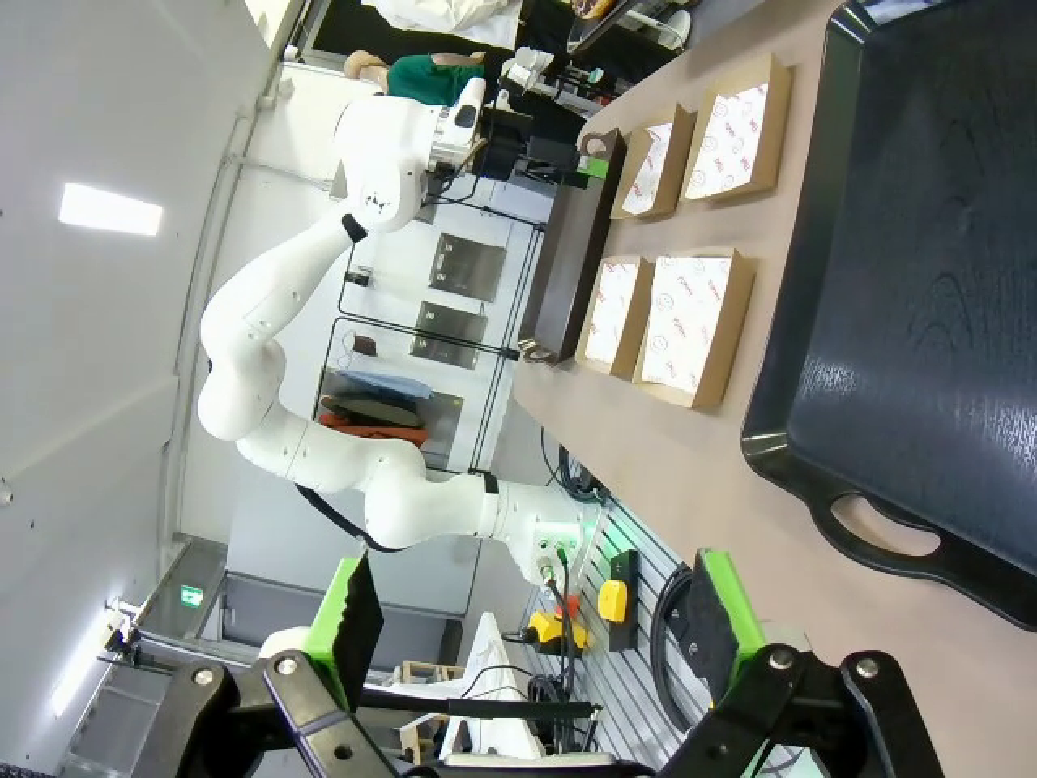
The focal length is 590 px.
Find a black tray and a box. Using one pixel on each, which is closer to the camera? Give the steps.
Black tray: pixel (895, 397), depth ≈ 30.2 cm
Box: pixel (700, 287), depth ≈ 53.1 cm
Comparison: 30.2 < 53.1
Closer to the camera: black tray
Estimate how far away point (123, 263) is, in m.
2.532
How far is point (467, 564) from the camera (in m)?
4.534
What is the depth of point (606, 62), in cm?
249.3
